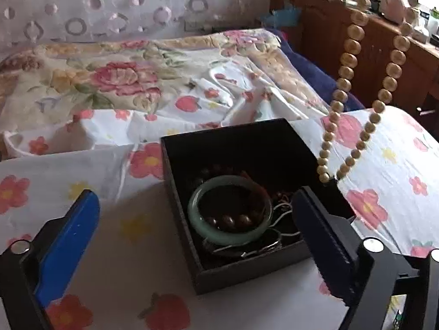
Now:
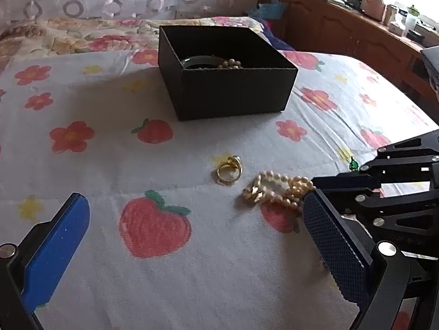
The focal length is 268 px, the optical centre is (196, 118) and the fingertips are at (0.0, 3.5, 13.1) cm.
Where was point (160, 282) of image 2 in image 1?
out of view
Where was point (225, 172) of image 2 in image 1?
out of view
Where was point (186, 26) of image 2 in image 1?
[194, 134]
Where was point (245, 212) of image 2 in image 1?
out of view
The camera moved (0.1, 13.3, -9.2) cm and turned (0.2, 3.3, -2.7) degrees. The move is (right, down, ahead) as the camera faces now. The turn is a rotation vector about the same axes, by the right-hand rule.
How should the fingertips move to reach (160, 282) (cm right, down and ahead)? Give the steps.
Match in image 1: out of view, so can't triangulate
Estimated depth ≈ 13.8 cm
Right of the camera ≈ -2.2 cm
Down from the camera ≈ 9.8 cm
Offset = (right, down, depth) − fingertips = (-2.2, 9.8, 13.8) − (0.0, 3.5, 13.1) = (-2.2, 6.3, 0.7) cm
Between the fingers? no
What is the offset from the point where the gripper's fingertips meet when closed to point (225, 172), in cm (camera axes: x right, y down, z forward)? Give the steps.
Match in image 1: out of view, so can't triangulate
Estimated depth ≈ 21.8 cm
Right of the camera = (x − centre x) × depth / focal length = (225 − 196) × 21.8 / 268 = 2.4 cm
Down from the camera = (y − centre y) × depth / focal length = (172 − 118) × 21.8 / 268 = 4.4 cm
Offset = (right, down, depth) − fingertips = (2.4, 4.4, 21.8) − (0.0, 3.5, 13.1) = (2.4, 0.9, 8.7) cm
Between the fingers? no
